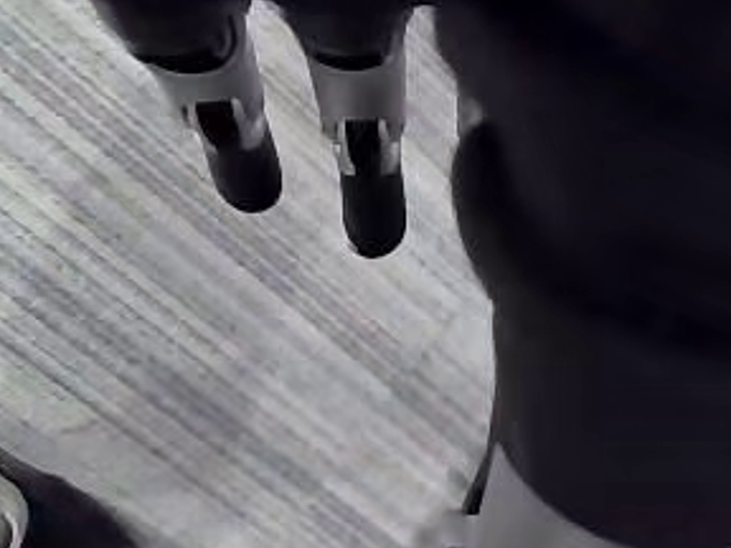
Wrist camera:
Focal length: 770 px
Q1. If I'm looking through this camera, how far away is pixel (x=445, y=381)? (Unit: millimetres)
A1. Approximately 613 mm.

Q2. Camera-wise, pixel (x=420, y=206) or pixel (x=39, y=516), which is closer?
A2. Pixel (x=39, y=516) is nearer.

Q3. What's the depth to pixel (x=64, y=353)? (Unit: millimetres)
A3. Estimated at 562 mm.

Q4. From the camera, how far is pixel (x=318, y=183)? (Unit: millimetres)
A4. Estimated at 605 mm.

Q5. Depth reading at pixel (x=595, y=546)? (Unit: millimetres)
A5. Maybe 68 mm.

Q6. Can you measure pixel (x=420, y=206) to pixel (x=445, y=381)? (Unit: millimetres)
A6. It comes to 143 mm.

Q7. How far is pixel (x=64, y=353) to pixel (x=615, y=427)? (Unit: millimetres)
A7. I get 555 mm.

